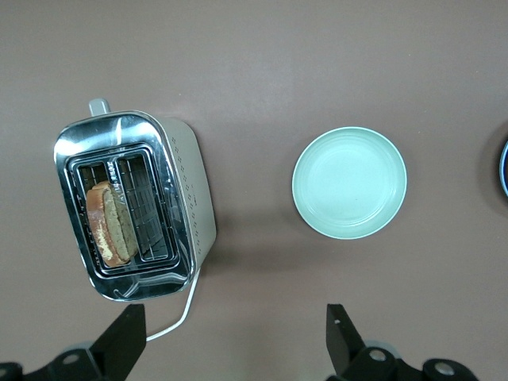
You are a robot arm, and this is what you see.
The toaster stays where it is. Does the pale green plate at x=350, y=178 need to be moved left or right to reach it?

Left

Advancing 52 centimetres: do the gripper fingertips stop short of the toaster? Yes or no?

No

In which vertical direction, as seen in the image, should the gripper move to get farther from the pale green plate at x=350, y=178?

Down

